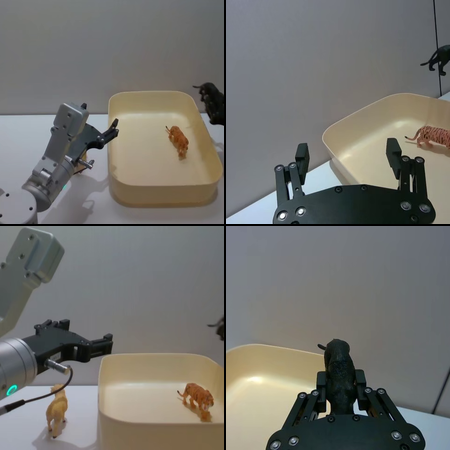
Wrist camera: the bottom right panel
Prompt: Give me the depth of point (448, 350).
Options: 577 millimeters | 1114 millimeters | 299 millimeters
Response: 299 millimeters

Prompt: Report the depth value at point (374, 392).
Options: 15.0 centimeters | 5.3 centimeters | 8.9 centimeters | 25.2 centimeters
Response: 15.0 centimeters

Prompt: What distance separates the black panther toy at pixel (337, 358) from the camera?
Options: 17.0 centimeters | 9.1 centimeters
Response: 17.0 centimeters

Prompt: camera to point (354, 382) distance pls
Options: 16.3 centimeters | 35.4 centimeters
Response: 16.3 centimeters

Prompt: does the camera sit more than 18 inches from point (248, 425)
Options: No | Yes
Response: No

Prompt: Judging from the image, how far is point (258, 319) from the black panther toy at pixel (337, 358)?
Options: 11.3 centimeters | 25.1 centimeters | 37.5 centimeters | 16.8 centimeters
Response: 25.1 centimeters

